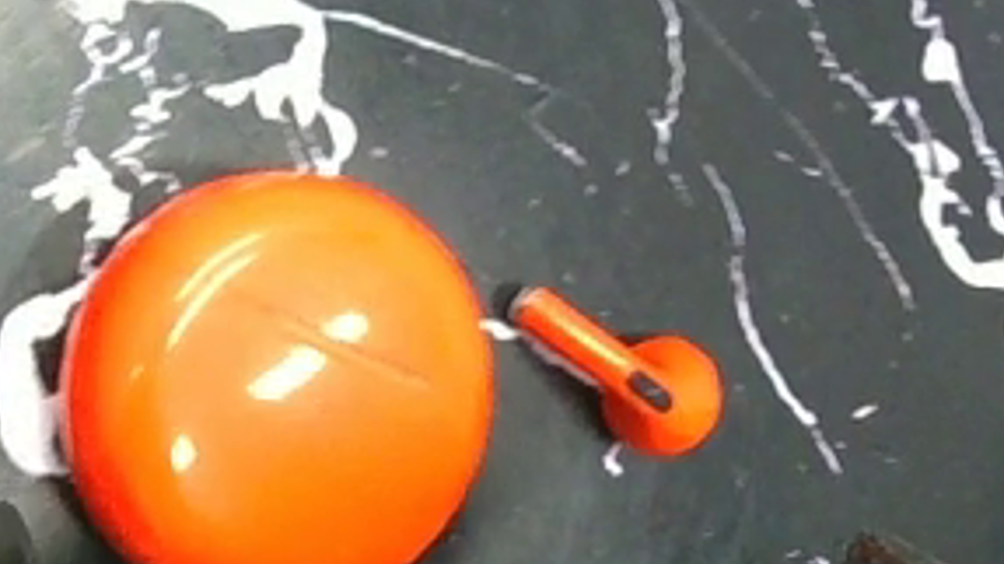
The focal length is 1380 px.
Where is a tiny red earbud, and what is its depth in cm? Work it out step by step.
Position in the image: (655, 387)
Edge pixels: (508, 317), (715, 421)
Size in the image = √((715 − 508)² + (421 − 317)²) = 232 px
Real size ≈ 3.2 cm
Distance from the camera = focal length × real size ÷ size in the image = 1380 × 3.2 ÷ 232 = 19.0 cm
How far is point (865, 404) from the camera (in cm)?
21.7
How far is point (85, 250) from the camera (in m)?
0.15
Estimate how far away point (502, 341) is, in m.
0.18
